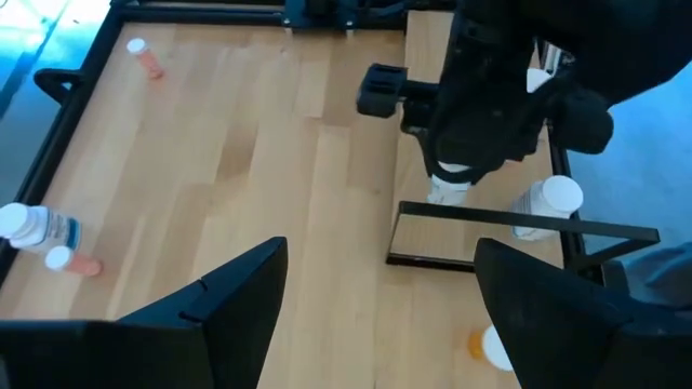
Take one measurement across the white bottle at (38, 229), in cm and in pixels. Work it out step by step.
Actual size ≈ 5.6 cm
Edges: (36, 252), (42, 206)
Apparent size = √((42 − 36)² + (252 − 206)²) = 46 px
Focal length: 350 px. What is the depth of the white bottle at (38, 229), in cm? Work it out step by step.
Distance = focal length × actual size ÷ apparent size = 350 × 5.6 ÷ 46 = 42.6 cm
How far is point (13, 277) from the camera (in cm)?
44.8
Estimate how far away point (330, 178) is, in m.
0.49
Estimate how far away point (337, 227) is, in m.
0.47
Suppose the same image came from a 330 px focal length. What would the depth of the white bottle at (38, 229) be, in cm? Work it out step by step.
Distance = focal length × actual size ÷ apparent size = 330 × 5.6 ÷ 46 = 40.2 cm
